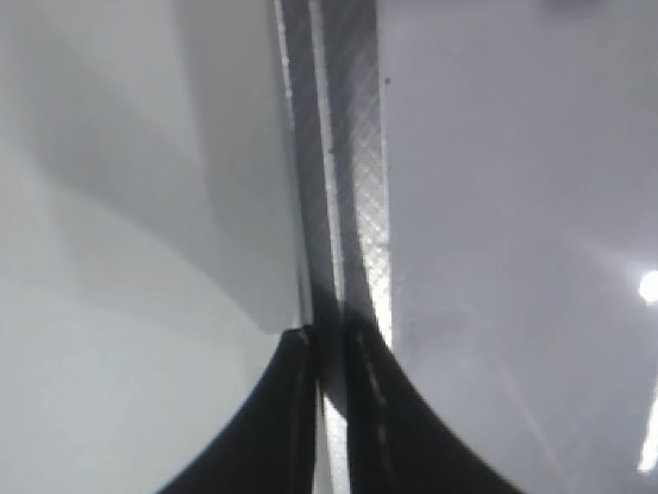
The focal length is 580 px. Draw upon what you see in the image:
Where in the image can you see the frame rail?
(339,167)

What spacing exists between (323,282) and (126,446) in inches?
3.12

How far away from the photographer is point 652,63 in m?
0.14

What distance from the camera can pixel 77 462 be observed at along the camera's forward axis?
6.61 inches

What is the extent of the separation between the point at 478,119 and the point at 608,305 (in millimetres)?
76

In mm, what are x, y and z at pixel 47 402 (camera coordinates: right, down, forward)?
(-74, 41, 156)

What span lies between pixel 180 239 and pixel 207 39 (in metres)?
0.05

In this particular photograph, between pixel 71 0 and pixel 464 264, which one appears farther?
pixel 464 264

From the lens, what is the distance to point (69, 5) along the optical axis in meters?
0.11

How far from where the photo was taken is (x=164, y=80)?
0.12 metres

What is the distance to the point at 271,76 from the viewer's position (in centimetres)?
12.5

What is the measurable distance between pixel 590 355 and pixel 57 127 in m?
0.16

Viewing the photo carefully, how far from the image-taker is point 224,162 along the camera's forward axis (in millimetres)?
131

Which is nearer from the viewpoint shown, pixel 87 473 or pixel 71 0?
pixel 71 0

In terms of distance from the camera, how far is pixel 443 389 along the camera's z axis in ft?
0.59

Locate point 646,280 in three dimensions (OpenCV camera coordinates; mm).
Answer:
(93, 10, 175)

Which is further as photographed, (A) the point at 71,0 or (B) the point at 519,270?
(B) the point at 519,270

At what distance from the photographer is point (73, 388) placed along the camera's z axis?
0.15 meters
